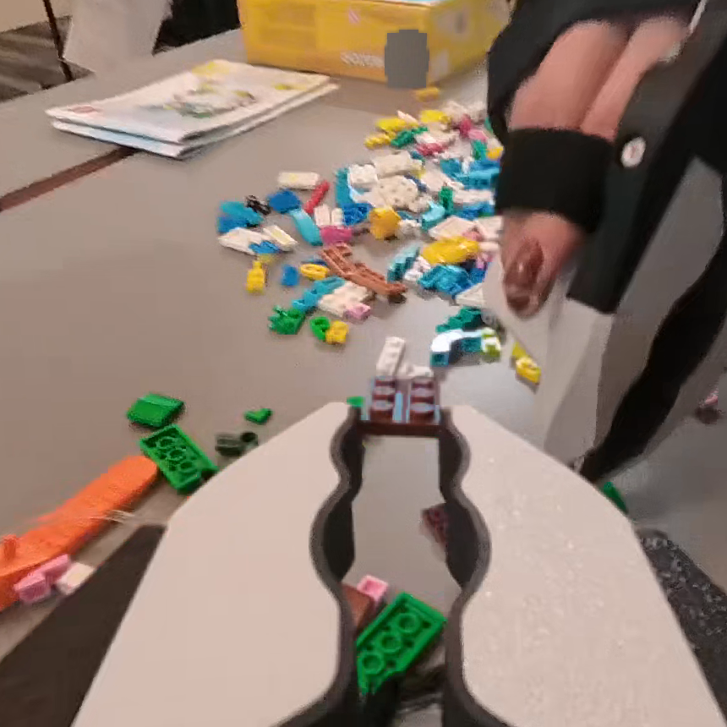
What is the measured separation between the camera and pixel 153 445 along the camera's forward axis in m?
0.26

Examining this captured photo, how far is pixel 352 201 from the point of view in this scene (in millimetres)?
413

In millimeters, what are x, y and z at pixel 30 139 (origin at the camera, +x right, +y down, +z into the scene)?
(-243, -157, 540)

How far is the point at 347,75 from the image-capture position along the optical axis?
0.65 meters

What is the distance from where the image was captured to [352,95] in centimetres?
61.1

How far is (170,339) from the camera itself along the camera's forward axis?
0.32 m

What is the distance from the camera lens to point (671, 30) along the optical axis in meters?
0.18

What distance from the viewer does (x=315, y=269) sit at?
360 millimetres

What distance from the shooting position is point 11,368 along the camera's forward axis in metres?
0.30

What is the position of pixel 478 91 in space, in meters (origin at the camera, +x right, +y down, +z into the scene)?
(0.099, -0.222, 0.613)

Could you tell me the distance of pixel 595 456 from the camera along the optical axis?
8.08 inches

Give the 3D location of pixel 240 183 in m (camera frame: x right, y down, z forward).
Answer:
(-0.078, -0.110, 0.465)
